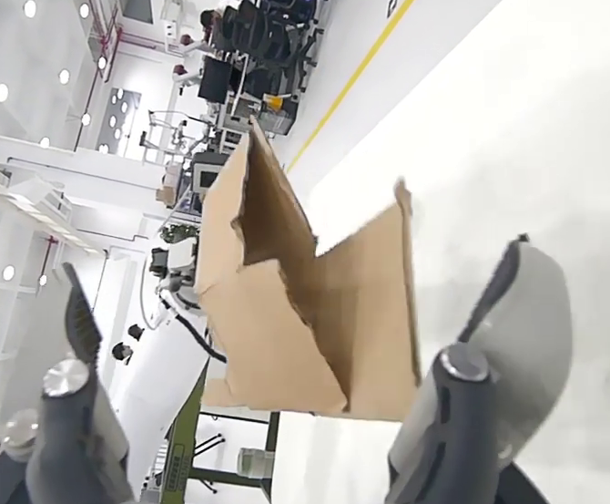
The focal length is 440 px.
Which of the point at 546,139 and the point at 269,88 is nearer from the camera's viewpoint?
the point at 546,139

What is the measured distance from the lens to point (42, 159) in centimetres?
532.4

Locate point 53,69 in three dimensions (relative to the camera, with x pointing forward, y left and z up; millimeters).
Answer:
(6138, 3774, 2723)

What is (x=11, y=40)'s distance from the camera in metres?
5.279

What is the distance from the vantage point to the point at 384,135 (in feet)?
1.836

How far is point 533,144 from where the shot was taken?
30.5cm

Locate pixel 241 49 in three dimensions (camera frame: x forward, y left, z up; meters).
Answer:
(3.318, 0.507, 1.575)

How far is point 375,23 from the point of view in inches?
92.60

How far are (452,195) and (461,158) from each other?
34 millimetres

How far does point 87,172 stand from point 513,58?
19.648 feet

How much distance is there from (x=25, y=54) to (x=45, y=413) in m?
7.343

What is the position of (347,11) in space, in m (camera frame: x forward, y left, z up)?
(2.906, -0.276, 1.632)

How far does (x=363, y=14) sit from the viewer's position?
101.06 inches

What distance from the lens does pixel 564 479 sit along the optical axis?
0.760 ft

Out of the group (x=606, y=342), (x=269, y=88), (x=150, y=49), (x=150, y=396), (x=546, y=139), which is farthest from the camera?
(x=150, y=49)

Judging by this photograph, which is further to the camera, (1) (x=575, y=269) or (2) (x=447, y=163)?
(2) (x=447, y=163)

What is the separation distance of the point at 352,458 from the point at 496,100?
388mm

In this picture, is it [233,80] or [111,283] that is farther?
[111,283]

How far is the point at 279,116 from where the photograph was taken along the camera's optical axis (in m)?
3.750

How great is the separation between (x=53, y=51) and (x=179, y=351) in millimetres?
7388

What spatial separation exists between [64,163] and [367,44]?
4.567 m

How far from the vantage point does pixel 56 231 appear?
6.497 meters

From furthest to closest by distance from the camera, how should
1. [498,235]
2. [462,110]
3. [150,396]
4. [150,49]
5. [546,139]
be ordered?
[150,49] → [150,396] → [462,110] → [498,235] → [546,139]
